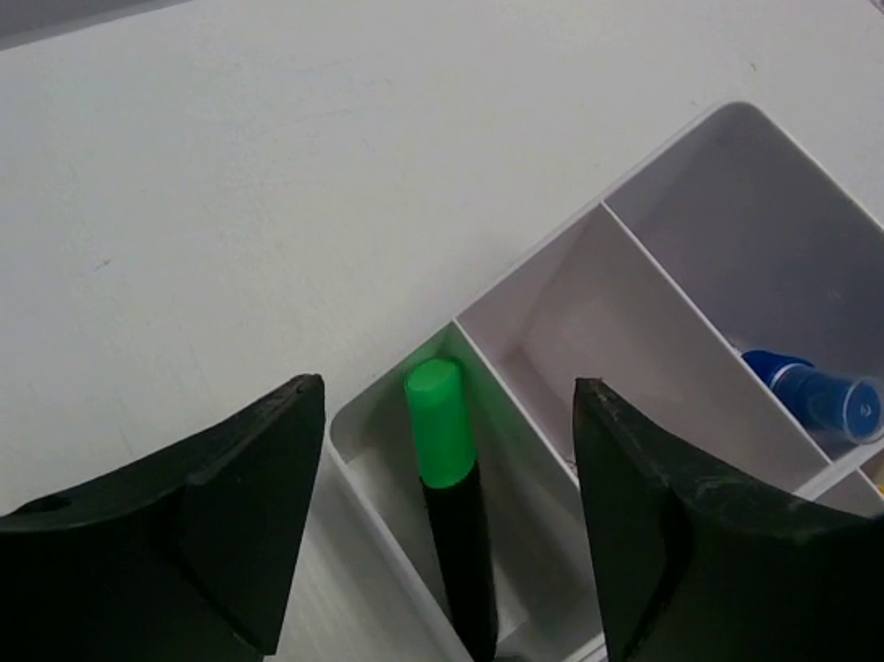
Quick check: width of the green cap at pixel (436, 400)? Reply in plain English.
The real width of the green cap at pixel (436, 400) is roughly 1.8 centimeters.
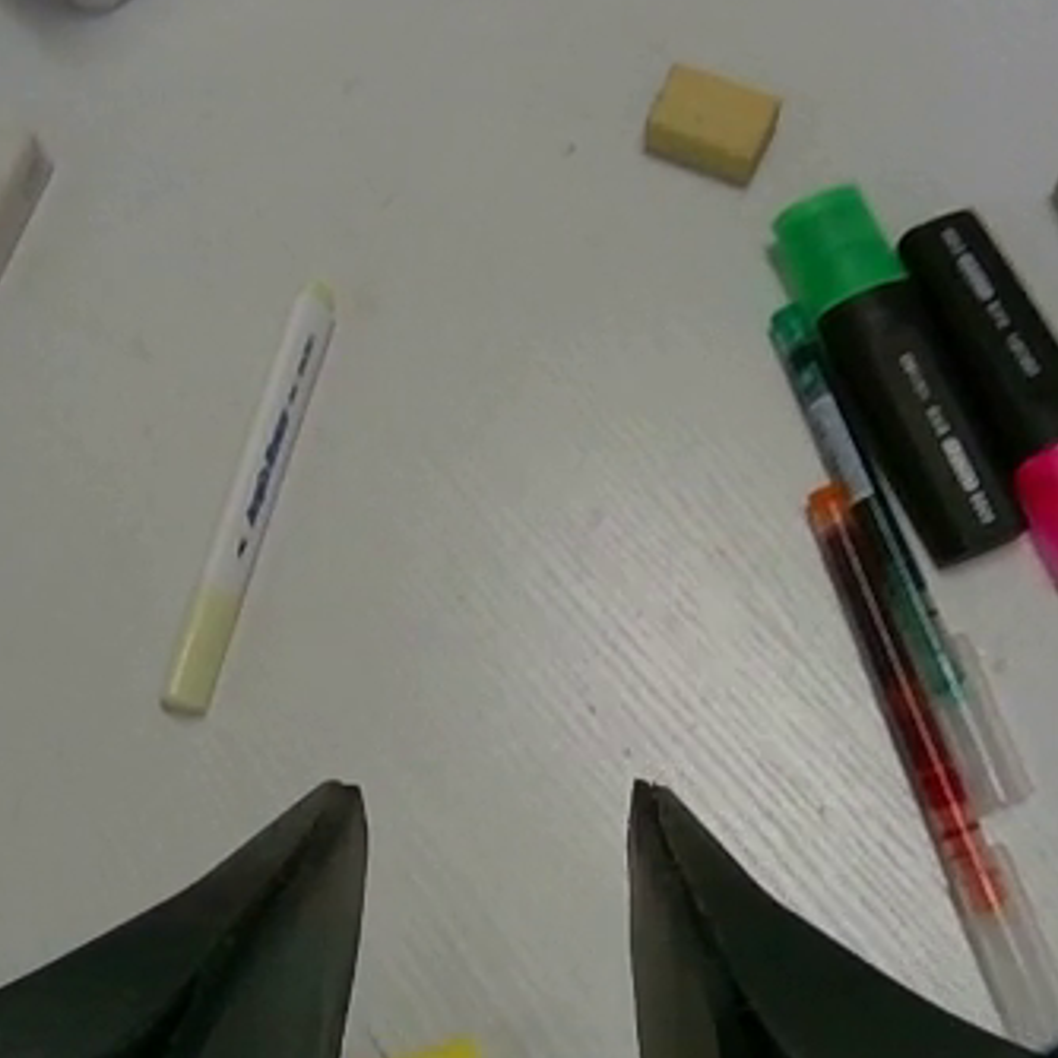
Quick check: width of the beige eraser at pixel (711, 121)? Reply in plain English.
The real width of the beige eraser at pixel (711, 121) is roughly 3.4 centimeters.
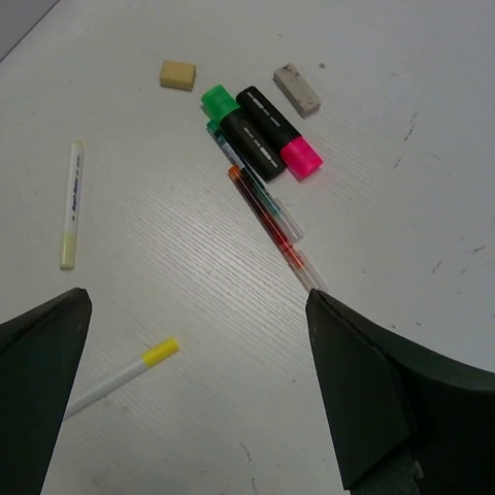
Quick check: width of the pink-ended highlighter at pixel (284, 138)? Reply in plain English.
The real width of the pink-ended highlighter at pixel (284, 138) is roughly 2.7 centimeters.
